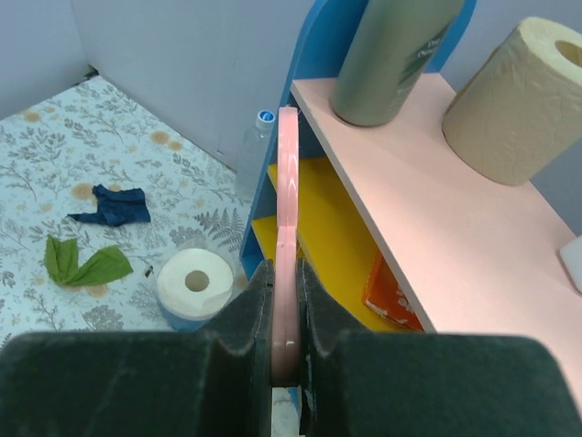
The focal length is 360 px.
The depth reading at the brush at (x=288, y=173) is 6.4 in.
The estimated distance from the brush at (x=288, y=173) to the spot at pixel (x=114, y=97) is 32.5 in.
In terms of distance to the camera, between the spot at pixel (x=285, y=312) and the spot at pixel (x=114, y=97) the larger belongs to the spot at pixel (x=114, y=97).
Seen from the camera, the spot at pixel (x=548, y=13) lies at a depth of 15.5 in.
